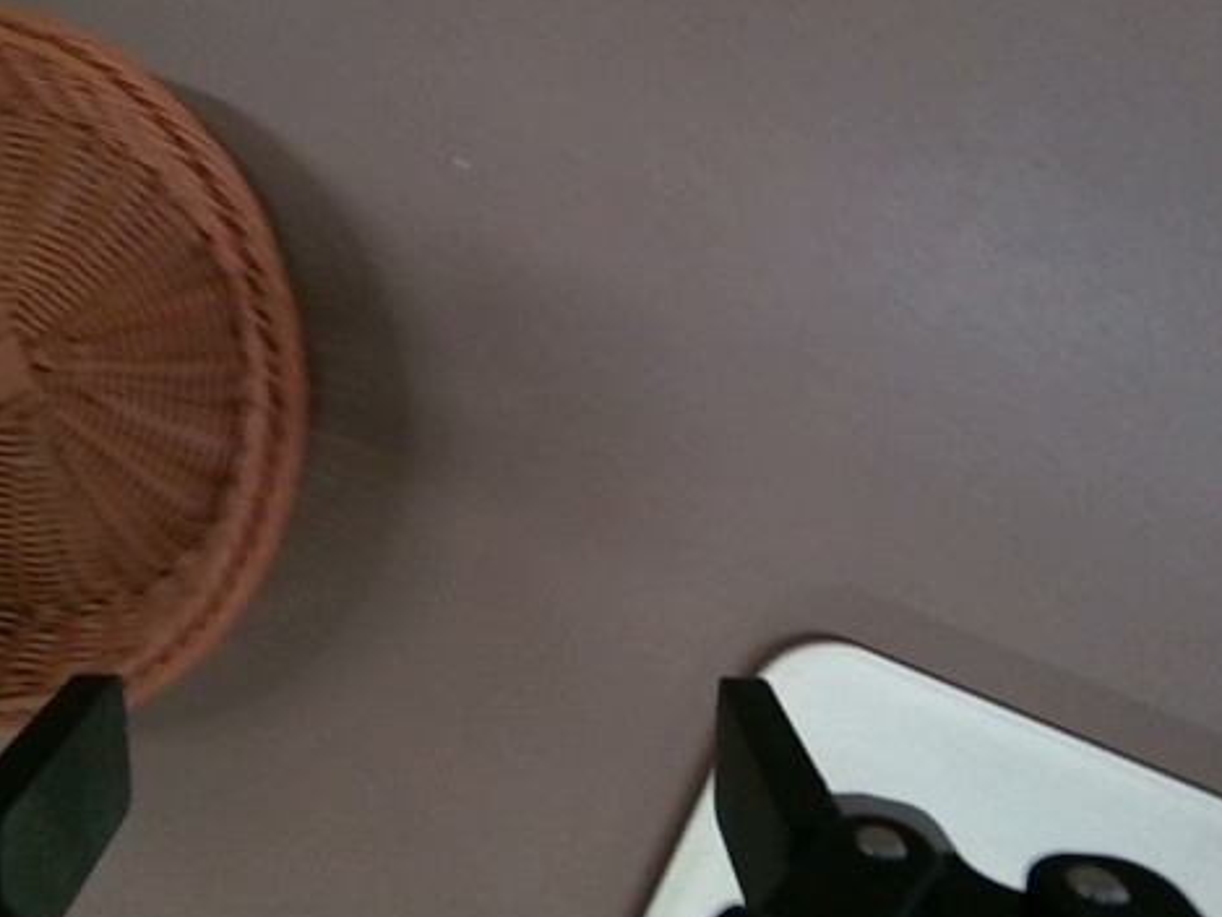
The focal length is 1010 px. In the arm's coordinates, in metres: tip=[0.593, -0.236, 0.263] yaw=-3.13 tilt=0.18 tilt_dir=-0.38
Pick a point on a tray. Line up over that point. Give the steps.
Tray: pixel (1020, 780)
Where the gripper would land: (572, 431)
Error right in the image ≈ 0.177 m
Error up in the image ≈ -0.138 m
Image right, in the arm's axes = (cos(yaw), sin(yaw)) = (cos(-3.13), sin(-3.13)) = (-1.000, -0.012)
Image up, in the arm's axes = (-sin(yaw), cos(yaw)) = (0.012, -1.000)
Move = error right * image right + error up * image up = 0.177 * (-1.000, -0.012) + (-0.138) * (0.012, -1.000) = (-0.179, 0.136) m
Goal = tip + move = (0.593, -0.236) + (-0.179, 0.136) = (0.414, -0.100) m
Distance to move = sqrt((-0.179)^2 + 0.136^2) = 0.225 m
Lined up already (within 0.02 m)? 0.225 >= 0.02, so no
